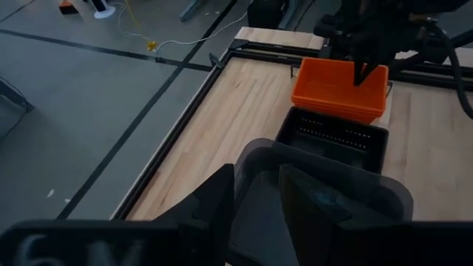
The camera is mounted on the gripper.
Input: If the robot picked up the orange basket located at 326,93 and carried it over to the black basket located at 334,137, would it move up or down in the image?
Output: Down.
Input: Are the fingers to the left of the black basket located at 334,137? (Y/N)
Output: Y.
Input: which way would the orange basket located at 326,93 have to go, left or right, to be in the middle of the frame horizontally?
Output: Left.
